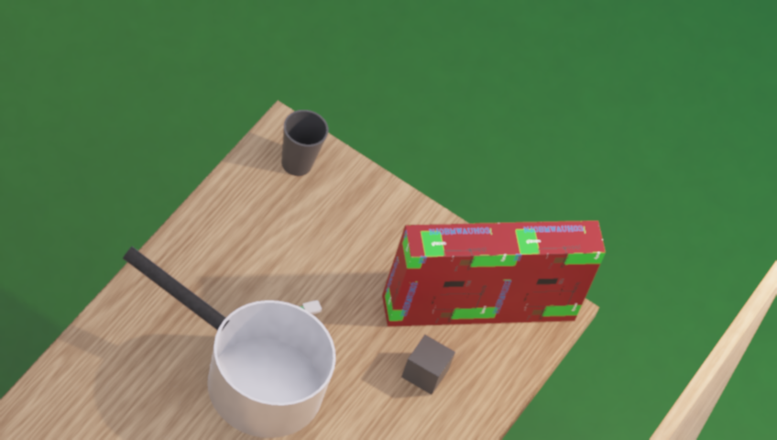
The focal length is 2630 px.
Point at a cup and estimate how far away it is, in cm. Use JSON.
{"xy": [302, 141], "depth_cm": 394.8}
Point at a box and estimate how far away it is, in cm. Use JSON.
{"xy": [492, 272], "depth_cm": 373.6}
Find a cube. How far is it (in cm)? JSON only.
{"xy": [428, 364], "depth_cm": 373.2}
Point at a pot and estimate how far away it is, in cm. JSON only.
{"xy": [258, 358], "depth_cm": 374.2}
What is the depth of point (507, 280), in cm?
376.0
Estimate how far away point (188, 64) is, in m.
4.799
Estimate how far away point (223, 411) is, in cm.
366.7
